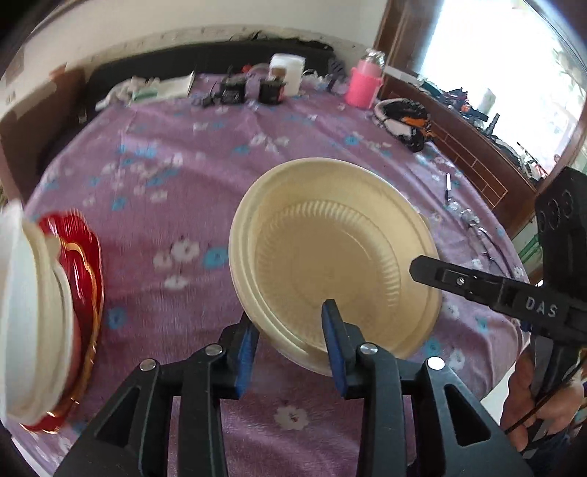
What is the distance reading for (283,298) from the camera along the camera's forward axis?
0.135 meters

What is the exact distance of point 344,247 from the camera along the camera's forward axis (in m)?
0.167

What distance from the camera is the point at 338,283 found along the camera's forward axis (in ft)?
0.512

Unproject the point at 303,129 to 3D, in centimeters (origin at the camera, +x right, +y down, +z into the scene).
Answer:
(1.9, -21.4, 37.0)

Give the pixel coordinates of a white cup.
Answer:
[288, 75]

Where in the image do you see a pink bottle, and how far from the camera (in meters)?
(363, 83), 0.467 meters

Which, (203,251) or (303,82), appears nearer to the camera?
(203,251)

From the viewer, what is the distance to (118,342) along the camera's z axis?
12.5cm

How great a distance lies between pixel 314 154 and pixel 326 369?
30.5cm

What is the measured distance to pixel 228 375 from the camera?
67mm

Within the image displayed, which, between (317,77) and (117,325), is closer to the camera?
(117,325)

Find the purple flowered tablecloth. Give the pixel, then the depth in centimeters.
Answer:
(165,183), 23.9 centimeters

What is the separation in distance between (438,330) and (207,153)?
0.356 m

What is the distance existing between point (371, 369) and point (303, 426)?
96mm

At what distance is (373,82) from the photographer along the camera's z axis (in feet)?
1.509

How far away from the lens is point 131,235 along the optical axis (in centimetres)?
18.8

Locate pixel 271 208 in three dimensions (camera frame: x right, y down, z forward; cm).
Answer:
(-1.3, -2.5, 14.2)

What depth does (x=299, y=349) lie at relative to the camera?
0.317 feet

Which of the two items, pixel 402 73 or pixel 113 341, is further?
pixel 402 73

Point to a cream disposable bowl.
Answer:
(330,257)

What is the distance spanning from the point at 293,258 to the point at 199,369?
9.6cm
